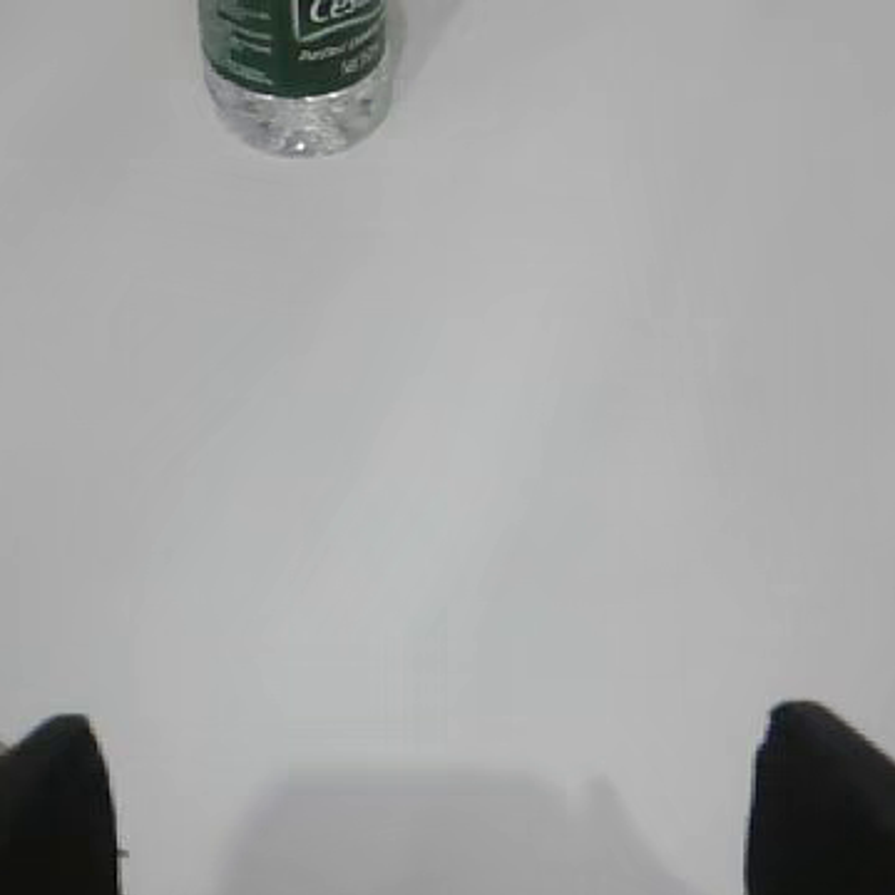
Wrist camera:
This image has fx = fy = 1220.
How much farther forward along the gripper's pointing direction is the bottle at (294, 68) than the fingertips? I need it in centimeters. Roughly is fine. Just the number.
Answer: 28
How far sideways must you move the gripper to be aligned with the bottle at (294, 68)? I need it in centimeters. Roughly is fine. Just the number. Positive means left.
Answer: +4
